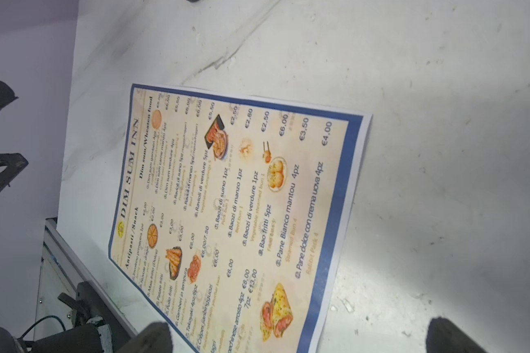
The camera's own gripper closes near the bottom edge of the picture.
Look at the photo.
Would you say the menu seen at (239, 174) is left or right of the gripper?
left

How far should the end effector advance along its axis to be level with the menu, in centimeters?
12.6 cm

